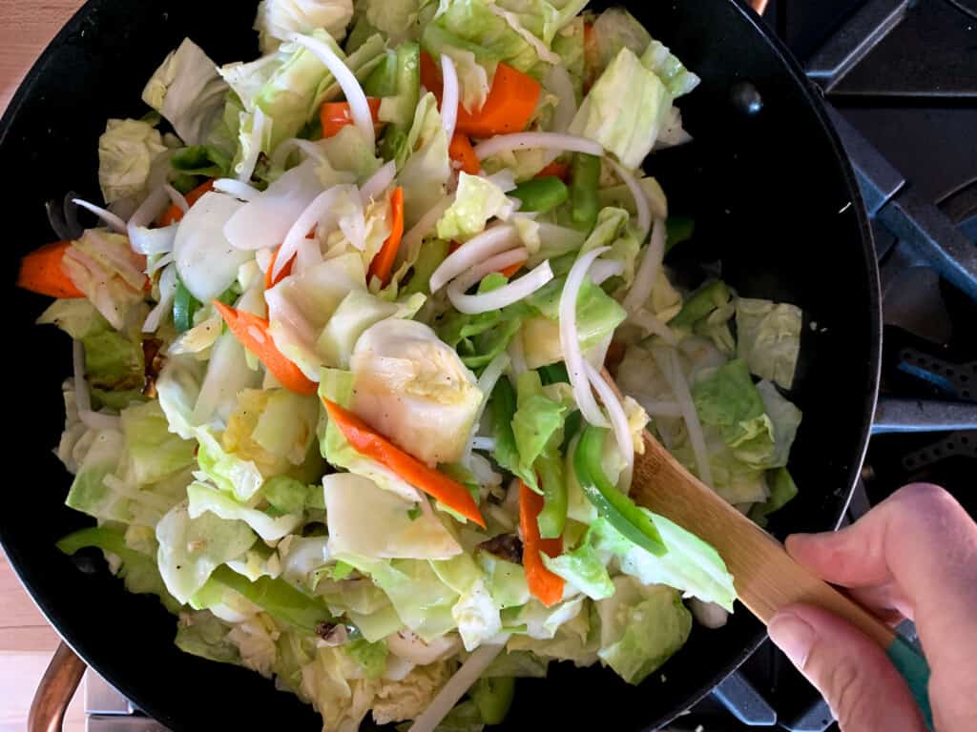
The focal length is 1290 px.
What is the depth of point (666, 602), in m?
0.486
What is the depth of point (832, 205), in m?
0.480
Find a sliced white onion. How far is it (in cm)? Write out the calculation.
Position in the image: (573, 338)
Opposite edges: (575, 262), (589, 422)
Size in pixels = √((589 - 575)² + (422 - 262)²) = 161 px
Actual size ≈ 5.7 cm
Distance from the camera = focal length · actual size / size in pixels = 1290 · 5.7 / 161 = 45.7 cm
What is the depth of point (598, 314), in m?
0.463
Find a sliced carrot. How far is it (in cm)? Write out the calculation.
Position in the image: (403, 463)
Opposite edges: (322, 403), (485, 522)
Size in pixels = √((485 - 322)² + (522 - 403)²) = 202 px
Actual size ≈ 6.7 cm
Distance from the camera = focal length · actual size / size in pixels = 1290 · 6.7 / 202 = 42.8 cm
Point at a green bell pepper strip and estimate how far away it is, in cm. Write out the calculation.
Position in the image: (612, 495)
Opposite edges: (578, 443), (656, 556)
Size in pixels = √((656 - 578)² + (556 - 443)²) = 137 px
Actual size ≈ 4.7 cm
Distance from the camera = focal length · actual size / size in pixels = 1290 · 4.7 / 137 = 44.3 cm
